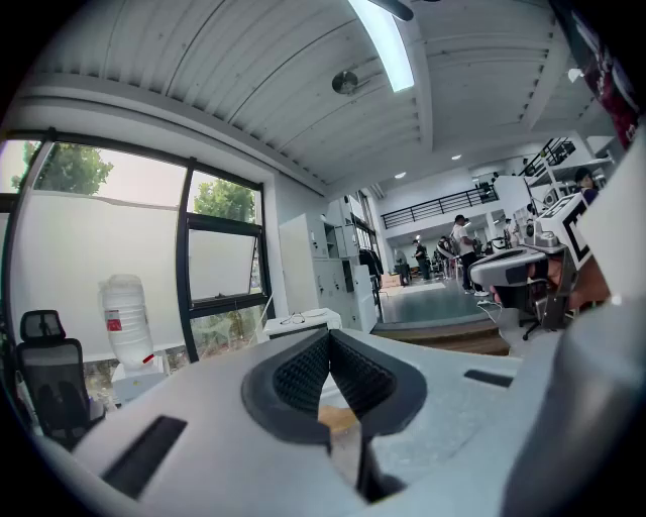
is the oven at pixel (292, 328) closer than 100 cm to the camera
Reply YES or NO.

YES

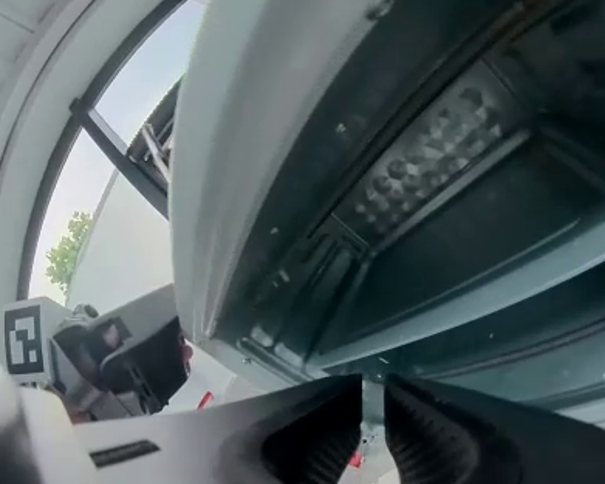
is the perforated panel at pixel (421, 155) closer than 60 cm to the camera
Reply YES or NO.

YES

